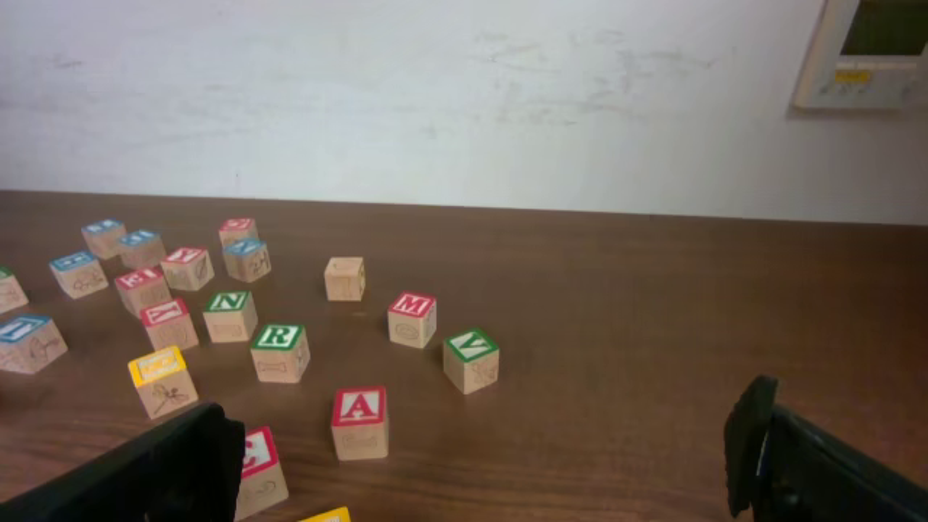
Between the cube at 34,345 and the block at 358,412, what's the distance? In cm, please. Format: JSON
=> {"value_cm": 26.6}
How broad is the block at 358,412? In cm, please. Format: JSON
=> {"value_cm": 3.3}
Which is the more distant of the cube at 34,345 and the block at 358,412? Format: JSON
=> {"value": "cube"}
